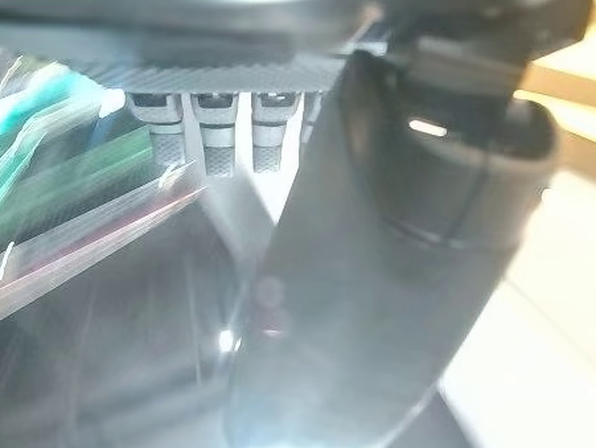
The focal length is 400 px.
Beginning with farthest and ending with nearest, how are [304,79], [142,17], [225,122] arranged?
[225,122] → [304,79] → [142,17]

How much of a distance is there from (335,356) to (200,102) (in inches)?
2.80

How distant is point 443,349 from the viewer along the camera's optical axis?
0.234 feet

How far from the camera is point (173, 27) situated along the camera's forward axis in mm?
55

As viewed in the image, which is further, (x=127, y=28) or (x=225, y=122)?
(x=225, y=122)

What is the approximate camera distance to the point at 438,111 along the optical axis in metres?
0.06

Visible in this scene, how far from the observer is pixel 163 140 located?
0.13 meters

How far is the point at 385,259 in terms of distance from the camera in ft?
0.21

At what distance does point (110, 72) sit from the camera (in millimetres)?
67

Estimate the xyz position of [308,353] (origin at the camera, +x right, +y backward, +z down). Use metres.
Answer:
(0.002, -0.077, 0.024)

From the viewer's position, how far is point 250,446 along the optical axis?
9.4 centimetres

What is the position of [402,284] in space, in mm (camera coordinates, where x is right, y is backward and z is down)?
(16, -65, 10)

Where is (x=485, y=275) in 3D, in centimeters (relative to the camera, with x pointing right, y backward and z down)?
(2.9, -6.4, 0.8)

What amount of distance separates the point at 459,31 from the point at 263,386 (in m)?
0.07

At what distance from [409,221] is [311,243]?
17 millimetres

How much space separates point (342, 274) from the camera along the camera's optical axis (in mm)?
68

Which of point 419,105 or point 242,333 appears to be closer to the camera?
point 419,105

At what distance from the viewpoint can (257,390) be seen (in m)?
0.09

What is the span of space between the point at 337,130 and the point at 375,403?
5.1 centimetres

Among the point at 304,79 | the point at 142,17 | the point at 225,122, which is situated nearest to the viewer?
the point at 142,17

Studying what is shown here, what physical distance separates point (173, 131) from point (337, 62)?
75 mm

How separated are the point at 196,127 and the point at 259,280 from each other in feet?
0.20

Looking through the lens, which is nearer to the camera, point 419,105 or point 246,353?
point 419,105
